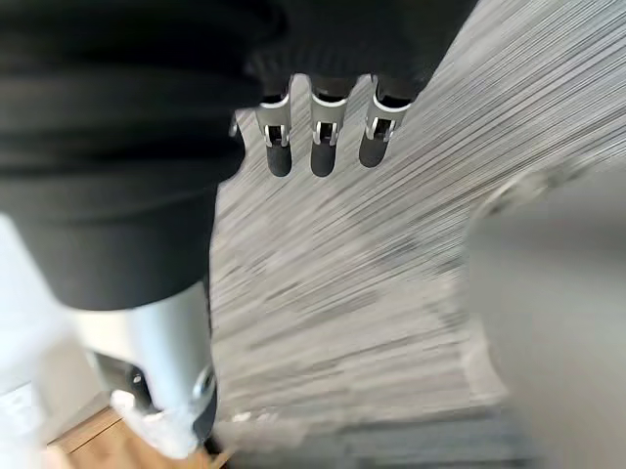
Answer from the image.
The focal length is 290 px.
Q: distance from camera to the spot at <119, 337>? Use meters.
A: ~0.066 meters
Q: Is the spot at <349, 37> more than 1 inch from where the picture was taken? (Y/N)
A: Y
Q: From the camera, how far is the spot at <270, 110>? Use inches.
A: ~5.6 inches
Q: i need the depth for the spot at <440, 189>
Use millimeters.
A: ~525 millimeters
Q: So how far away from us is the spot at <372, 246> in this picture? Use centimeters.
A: ~60.1 centimeters
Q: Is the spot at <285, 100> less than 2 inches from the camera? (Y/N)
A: N
